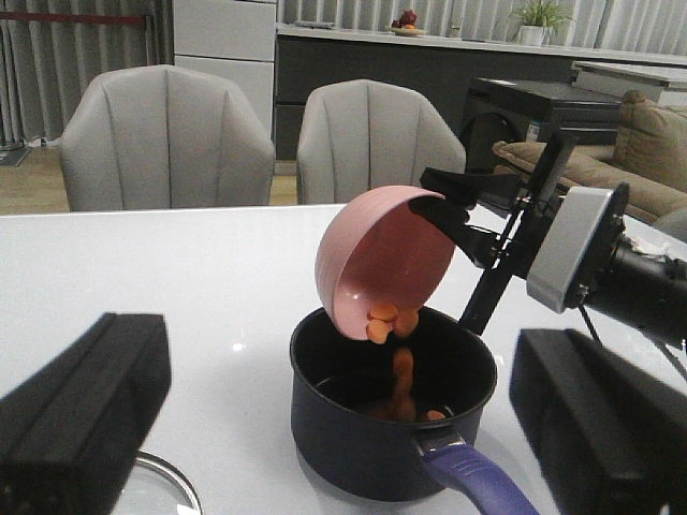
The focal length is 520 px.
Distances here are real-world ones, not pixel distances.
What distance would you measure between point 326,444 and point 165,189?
3.461 feet

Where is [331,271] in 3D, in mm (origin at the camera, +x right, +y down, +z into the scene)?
(-9, 28, 375)

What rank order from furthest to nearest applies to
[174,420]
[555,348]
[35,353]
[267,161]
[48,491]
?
[267,161] > [35,353] > [174,420] > [555,348] > [48,491]

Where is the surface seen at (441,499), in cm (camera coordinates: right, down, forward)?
(7.6, 20.7, 41.2)

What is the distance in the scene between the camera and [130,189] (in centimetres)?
127.2

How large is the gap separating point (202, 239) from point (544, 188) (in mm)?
561

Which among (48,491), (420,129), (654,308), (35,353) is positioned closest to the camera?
(48,491)

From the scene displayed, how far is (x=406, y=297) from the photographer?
45.8cm

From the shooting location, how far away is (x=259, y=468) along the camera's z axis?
42.5 cm

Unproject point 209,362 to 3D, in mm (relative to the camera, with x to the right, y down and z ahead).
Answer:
(-137, 132, 540)

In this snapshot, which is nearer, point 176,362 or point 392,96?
point 176,362

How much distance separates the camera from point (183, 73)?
4.312 ft

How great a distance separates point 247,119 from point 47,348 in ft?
2.783

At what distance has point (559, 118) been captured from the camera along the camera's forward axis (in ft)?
6.417

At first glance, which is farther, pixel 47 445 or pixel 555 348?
pixel 555 348

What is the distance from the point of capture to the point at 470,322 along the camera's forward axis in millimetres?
381

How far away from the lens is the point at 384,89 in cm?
146.0

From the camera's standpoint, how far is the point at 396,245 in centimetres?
46.0

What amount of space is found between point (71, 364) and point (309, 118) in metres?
1.286

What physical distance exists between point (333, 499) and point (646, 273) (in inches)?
10.88

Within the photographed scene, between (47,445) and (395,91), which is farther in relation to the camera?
(395,91)

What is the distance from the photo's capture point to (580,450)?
0.079 metres

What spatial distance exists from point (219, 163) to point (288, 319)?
778 millimetres
